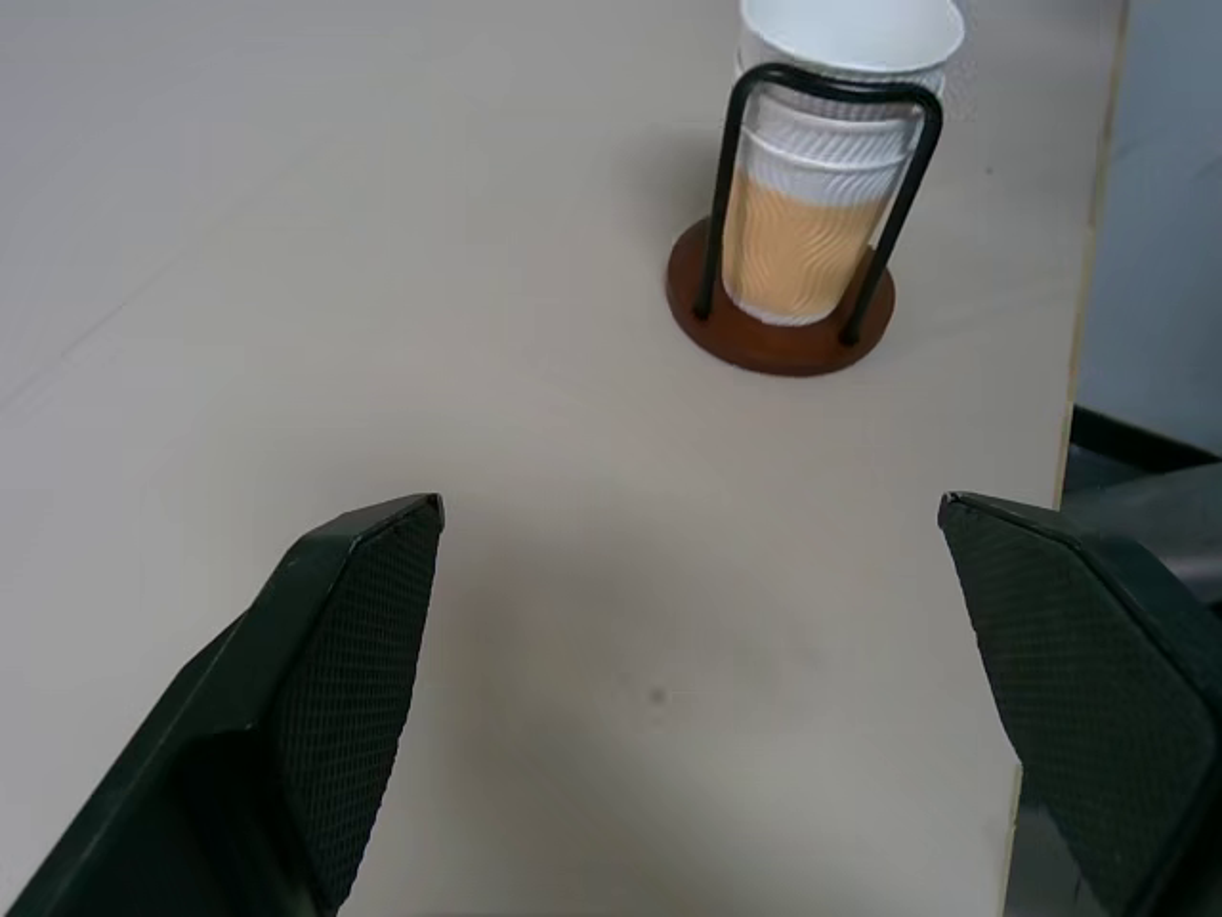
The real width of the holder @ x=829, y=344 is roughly 0.071 metres.
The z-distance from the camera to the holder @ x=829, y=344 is 0.324 metres.
